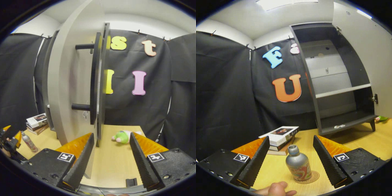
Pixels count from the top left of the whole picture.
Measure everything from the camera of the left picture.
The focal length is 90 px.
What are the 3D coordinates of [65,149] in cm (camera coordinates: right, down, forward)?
(-4.5, 7.3, 8.9)

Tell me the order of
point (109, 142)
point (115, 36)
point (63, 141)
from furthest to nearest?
point (115, 36) > point (109, 142) > point (63, 141)

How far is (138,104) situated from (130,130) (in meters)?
0.277

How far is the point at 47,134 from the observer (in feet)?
1.924

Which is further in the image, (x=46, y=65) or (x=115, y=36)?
(x=115, y=36)

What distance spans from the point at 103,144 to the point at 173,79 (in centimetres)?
88.0

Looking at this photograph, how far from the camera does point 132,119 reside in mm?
768

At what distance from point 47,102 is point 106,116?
56.8 cm

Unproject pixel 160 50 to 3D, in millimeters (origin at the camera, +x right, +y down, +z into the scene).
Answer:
(609, -563, 591)

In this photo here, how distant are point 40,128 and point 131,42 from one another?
124.4 cm

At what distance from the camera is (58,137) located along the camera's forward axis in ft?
0.370

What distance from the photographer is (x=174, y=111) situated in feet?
1.842

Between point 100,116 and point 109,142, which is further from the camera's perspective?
point 109,142

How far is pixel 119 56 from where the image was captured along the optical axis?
2.338ft

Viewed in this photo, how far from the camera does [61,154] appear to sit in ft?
0.225

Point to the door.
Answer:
(67, 90)

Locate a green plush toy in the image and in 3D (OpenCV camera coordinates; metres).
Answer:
(122, 136), at (0.141, 0.273, 0.477)

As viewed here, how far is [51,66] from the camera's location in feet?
0.290

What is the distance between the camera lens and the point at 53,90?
3.76 inches
